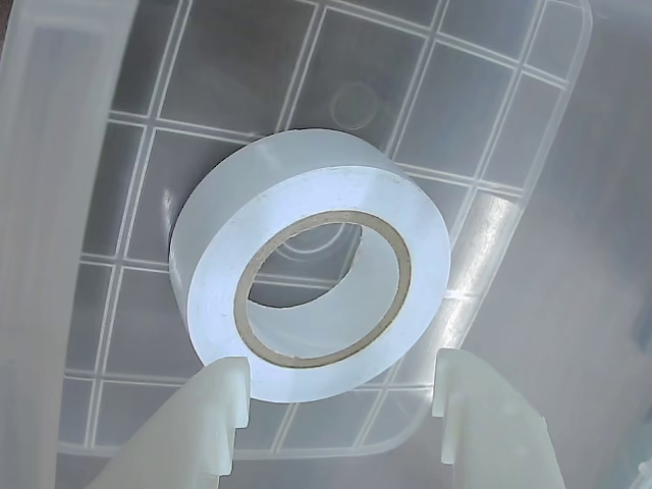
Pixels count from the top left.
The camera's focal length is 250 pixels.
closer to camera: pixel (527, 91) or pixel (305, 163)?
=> pixel (305, 163)
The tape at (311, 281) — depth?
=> ~21.6 centimeters
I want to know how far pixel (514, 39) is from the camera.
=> ~19.5 centimeters
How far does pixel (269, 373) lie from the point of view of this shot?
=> ~18.9 centimeters
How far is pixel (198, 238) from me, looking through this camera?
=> ~15.3 centimeters
